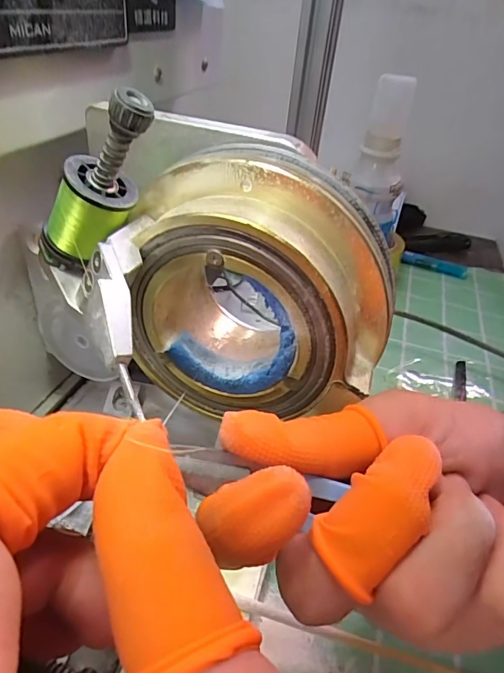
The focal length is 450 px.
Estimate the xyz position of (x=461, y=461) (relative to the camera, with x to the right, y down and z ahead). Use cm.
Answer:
(6.7, 4.0, 14.4)

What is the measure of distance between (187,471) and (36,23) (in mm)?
174

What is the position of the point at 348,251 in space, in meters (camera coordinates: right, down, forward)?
(0.035, -0.031, 0.164)

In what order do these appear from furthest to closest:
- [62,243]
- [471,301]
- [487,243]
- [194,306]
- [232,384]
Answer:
[487,243]
[471,301]
[194,306]
[232,384]
[62,243]

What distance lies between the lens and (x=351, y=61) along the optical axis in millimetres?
607

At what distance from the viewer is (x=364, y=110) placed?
2.477ft

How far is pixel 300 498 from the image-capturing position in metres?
0.107

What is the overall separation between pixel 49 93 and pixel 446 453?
8.20 inches

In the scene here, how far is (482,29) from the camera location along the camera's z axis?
522 mm

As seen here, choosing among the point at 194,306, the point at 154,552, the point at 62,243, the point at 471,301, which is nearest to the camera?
the point at 154,552

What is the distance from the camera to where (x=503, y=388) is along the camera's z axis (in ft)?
1.291

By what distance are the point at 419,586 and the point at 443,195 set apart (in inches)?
25.25

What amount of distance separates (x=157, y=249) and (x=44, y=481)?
0.103 metres

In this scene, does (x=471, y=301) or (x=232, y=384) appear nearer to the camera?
(x=232, y=384)

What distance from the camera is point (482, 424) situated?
0.154 m

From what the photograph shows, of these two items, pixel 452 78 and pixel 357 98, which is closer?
pixel 452 78

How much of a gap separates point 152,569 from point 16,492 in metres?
0.027

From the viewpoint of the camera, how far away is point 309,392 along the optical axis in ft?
0.593

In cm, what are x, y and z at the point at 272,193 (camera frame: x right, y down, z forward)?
(0.7, -5.0, 16.0)

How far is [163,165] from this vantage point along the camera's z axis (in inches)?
7.48

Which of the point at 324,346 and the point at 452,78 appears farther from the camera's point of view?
the point at 452,78

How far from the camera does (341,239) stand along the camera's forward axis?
162 millimetres
